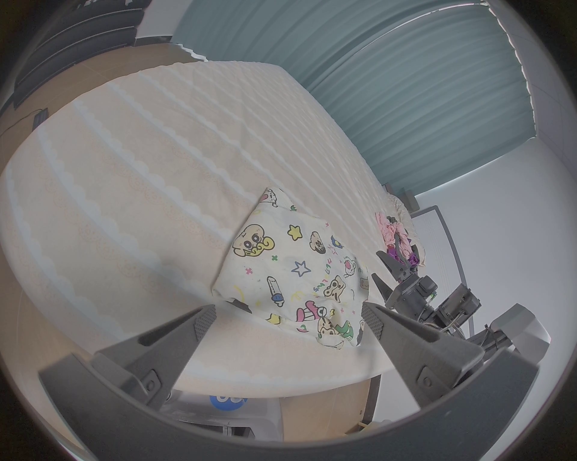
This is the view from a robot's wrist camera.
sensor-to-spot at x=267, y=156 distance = 0.306 metres
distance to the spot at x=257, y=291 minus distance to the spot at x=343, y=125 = -1.123 metres
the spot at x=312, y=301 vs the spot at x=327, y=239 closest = the spot at x=312, y=301
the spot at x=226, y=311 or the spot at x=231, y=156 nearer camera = the spot at x=226, y=311
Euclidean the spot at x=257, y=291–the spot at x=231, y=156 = 0.219 metres
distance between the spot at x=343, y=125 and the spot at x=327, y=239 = 1.519 metres
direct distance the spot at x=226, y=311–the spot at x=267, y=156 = 0.289 metres
